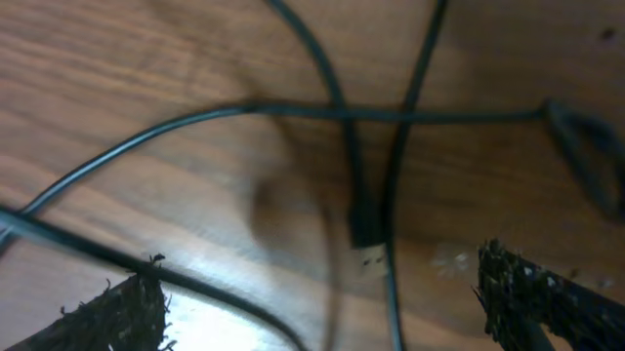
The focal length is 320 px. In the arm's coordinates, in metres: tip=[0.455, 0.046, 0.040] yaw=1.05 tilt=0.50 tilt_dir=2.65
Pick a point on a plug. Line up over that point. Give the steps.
Plug: at (366, 224)
Spot straight below the gripper: (311, 258)
Offset right in the picture ≈ 0.025 m
Offset up in the picture ≈ 0.015 m
Picture right, in the arm's axes = (cos(yaw), sin(yaw)) = (cos(1.05), sin(1.05)) = (0.498, 0.867)
Picture up, in the arm's axes = (-sin(yaw), cos(yaw)) = (-0.867, 0.498)
Move = offset right × picture right + offset up × picture up = 0.025 × (0.498, 0.867) + 0.015 × (-0.867, 0.498) = (-0.001, 0.029) m
New position = tip + move = (0.455, 0.046) + (-0.001, 0.029) = (0.454, 0.075) m
Length of the move = √((-0.001)² + 0.029²) = 0.029 m
Lined up to begin with (within 0.02 m)? 0.029 ≥ 0.02, so no
